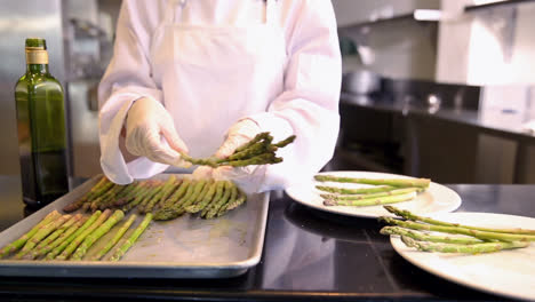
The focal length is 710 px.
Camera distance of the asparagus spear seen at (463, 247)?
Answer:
97.7 cm
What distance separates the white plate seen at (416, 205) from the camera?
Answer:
119.9 cm
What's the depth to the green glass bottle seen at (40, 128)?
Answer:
124.1 cm
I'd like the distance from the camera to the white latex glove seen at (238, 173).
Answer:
120.2 cm
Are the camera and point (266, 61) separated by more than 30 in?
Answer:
yep
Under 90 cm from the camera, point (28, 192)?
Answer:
nope
